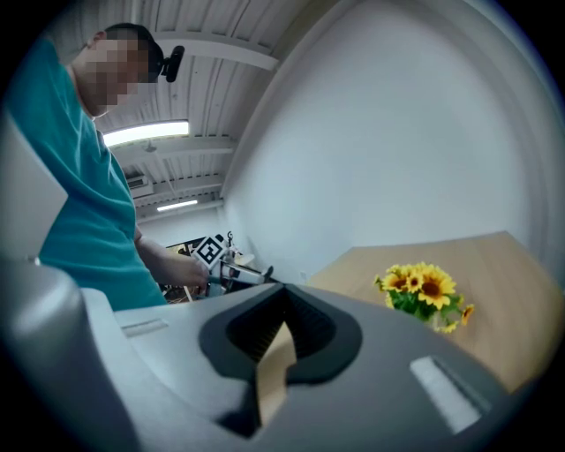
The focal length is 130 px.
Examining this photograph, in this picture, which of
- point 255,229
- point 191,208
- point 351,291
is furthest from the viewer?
point 191,208

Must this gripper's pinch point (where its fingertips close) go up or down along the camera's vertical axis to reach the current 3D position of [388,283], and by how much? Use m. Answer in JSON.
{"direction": "down", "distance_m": 0.078}

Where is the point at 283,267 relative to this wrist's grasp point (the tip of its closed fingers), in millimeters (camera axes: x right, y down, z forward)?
(5, 640, 1922)

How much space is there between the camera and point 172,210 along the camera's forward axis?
3.867 metres

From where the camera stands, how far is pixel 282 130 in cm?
129.1

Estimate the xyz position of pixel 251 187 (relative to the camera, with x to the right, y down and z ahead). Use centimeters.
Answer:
(-57.9, -62.3, 227.9)

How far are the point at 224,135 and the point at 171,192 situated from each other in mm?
2299

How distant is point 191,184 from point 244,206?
2.050m

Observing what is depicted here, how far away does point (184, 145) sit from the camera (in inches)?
69.75

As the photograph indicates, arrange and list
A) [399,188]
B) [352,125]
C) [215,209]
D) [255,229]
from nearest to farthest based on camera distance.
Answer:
[399,188]
[352,125]
[255,229]
[215,209]

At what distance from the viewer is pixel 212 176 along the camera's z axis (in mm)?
3644

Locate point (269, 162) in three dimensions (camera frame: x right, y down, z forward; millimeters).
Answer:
(-186, -783, 1650)

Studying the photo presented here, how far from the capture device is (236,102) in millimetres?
1533

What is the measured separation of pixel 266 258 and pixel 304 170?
1842mm

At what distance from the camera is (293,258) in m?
1.734

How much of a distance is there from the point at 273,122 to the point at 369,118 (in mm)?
1144

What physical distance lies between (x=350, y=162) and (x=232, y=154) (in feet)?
7.765

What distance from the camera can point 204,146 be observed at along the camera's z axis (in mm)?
1971

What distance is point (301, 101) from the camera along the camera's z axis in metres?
0.984

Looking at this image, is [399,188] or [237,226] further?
[237,226]

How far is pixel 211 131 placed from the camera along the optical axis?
6.433ft

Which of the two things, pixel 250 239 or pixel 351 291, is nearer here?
pixel 351 291

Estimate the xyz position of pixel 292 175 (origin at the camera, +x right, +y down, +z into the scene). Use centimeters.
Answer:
(9.2, -50.4, 136.6)

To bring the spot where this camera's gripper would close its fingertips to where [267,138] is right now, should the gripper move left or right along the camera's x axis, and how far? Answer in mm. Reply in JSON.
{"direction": "left", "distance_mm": 214}

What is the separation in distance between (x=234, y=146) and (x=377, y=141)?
2441mm

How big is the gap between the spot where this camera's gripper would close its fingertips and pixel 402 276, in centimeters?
29.3
